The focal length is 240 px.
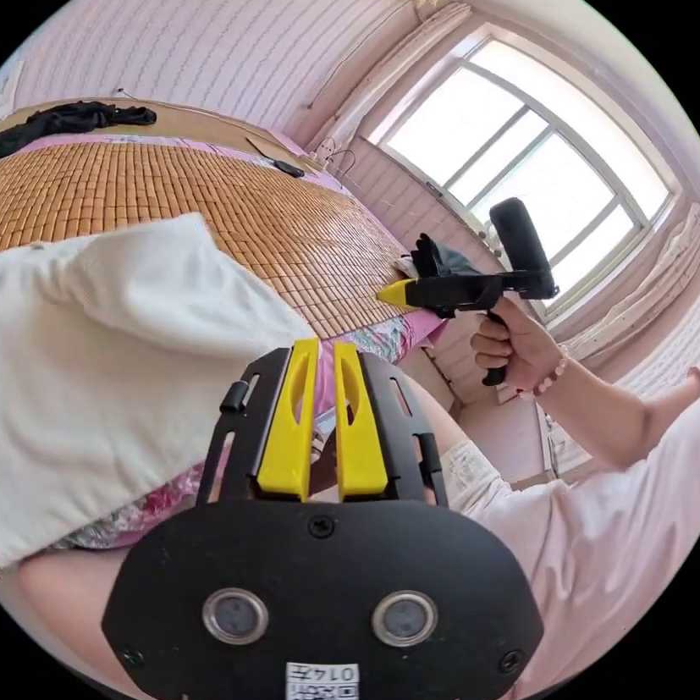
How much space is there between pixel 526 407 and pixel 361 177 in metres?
2.415

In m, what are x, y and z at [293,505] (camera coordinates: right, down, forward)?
(-0.013, 0.039, 0.051)

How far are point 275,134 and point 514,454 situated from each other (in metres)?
2.970

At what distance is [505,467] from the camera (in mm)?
1165

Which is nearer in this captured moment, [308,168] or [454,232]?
[308,168]

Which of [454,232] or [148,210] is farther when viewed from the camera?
[454,232]

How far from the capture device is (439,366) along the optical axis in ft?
7.450

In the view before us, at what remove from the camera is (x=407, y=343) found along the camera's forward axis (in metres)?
0.759

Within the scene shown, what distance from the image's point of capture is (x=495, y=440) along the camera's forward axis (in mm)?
1448

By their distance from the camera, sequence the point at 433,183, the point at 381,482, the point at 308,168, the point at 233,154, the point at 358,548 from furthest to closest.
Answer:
the point at 433,183 → the point at 308,168 → the point at 233,154 → the point at 381,482 → the point at 358,548

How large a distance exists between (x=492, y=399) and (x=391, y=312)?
1701mm

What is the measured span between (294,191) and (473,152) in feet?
5.990

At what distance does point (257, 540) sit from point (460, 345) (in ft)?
7.507

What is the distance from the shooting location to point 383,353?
2.053 feet

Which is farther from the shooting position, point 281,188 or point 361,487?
point 281,188

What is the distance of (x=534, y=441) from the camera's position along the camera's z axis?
1136mm

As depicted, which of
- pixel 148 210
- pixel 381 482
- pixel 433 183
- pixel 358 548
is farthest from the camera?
pixel 433 183

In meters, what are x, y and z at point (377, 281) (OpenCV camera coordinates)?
(0.100, -0.246, 0.841)

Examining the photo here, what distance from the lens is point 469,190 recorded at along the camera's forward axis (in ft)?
5.543

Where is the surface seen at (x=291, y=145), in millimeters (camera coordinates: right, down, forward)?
(-443, -1662, 1463)

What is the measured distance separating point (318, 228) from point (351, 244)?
0.165 m

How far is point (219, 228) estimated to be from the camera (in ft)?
1.523

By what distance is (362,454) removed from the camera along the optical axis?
0.234 ft
